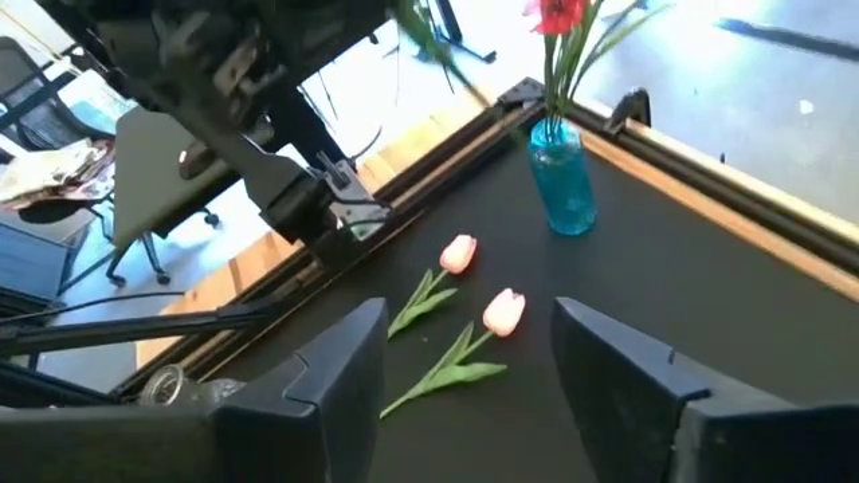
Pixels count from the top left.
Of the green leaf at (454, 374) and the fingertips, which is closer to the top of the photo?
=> the fingertips
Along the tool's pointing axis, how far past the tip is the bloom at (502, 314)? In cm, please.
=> 28.9
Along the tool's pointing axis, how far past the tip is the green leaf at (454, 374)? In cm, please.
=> 26.1
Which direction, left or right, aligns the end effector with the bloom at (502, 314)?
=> right
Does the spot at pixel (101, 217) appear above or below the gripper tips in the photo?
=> above
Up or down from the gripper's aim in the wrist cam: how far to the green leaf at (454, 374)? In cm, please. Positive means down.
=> 21.9
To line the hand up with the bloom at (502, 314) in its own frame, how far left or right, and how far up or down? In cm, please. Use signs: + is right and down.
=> (5.3, 16.6)
